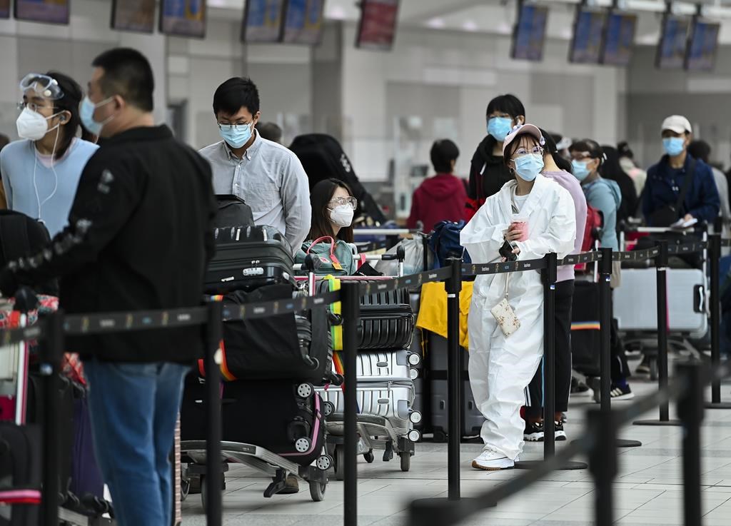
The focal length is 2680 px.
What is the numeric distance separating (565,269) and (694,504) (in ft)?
21.0

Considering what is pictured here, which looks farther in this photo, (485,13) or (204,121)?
(485,13)

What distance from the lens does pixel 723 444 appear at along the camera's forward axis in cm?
1376

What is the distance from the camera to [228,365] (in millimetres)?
10258

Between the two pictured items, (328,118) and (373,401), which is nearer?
(373,401)

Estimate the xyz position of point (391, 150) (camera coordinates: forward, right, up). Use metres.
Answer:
(42.84, 0.42, 1.81)

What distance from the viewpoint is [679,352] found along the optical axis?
70.7 feet

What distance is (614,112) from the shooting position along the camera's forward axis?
5350cm

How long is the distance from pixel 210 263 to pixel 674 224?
1043cm

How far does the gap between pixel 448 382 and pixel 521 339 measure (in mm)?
1523

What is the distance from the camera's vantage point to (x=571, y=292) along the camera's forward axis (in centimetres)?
1344

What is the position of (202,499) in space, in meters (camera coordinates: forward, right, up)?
(10.73, -0.65, -0.95)

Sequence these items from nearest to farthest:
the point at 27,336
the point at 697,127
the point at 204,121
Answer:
1. the point at 27,336
2. the point at 204,121
3. the point at 697,127

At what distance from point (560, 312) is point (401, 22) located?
30209mm

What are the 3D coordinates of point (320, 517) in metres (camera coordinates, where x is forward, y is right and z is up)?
(10.50, -0.18, -1.00)

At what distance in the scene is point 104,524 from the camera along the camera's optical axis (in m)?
8.92

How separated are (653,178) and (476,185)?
6186 mm

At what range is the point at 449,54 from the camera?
45.1 m

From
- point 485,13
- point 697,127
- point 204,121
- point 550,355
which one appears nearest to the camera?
point 550,355

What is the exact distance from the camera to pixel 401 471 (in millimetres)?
12617

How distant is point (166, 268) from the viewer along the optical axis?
7.50 metres

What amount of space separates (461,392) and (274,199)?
7.92 feet

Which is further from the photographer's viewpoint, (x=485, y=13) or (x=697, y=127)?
(x=697, y=127)
